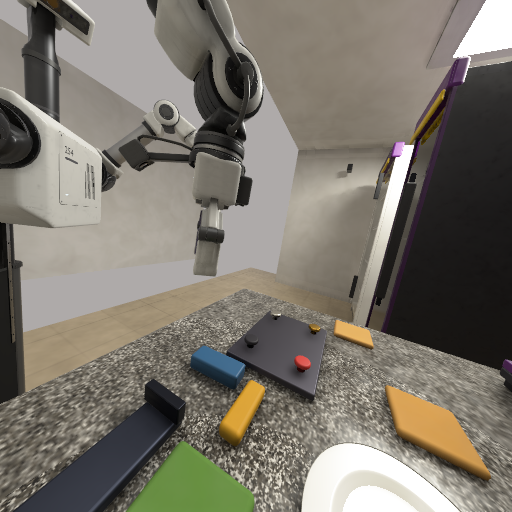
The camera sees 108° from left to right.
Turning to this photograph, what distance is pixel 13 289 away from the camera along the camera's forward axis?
1.910 ft

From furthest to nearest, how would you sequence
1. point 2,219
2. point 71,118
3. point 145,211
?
point 145,211 → point 71,118 → point 2,219

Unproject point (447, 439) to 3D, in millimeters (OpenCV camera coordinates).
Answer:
(248, 238, 239)

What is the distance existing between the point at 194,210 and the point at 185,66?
4.939 m

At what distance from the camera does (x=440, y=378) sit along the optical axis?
14.76 inches

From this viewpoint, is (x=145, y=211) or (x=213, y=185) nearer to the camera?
(x=213, y=185)

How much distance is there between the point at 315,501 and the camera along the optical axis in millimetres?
166

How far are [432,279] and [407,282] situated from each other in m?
0.126

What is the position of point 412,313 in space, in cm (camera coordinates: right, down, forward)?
(102.3, 37.6, 120.3)

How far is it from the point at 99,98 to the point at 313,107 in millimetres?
3099

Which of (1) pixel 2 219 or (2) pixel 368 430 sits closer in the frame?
(2) pixel 368 430

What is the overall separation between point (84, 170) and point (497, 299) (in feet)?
6.527

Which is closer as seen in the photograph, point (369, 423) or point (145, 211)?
point (369, 423)

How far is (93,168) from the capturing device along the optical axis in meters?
0.593

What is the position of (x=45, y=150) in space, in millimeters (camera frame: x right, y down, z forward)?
(-467, -234, 408)

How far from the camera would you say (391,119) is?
2433mm

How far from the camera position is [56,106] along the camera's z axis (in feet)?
1.611

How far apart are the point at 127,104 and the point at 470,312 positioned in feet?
15.805

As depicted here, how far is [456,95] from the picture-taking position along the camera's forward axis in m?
1.041

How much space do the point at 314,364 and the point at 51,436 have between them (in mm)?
350

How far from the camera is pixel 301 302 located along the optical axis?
10.463 feet

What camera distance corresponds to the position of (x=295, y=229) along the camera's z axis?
12.820 ft

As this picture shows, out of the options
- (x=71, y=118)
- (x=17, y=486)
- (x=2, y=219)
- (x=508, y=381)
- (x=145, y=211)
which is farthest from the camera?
(x=145, y=211)
